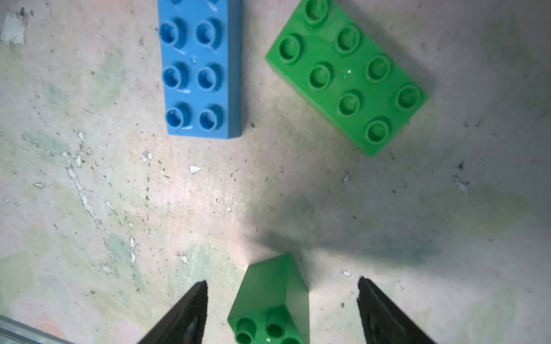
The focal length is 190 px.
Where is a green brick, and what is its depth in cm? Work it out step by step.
Position in the image: (324, 55)
Edges: (288, 20), (400, 128)
Apparent size = √((400 - 288)² + (128 - 20)²) = 156 px
Physical size ≈ 6.3 cm
Depth = focal length · physical size / apparent size = 190 · 6.3 / 156 = 7.7 cm
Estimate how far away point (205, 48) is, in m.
0.09
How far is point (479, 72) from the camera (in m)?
0.09
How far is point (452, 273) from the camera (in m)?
0.11
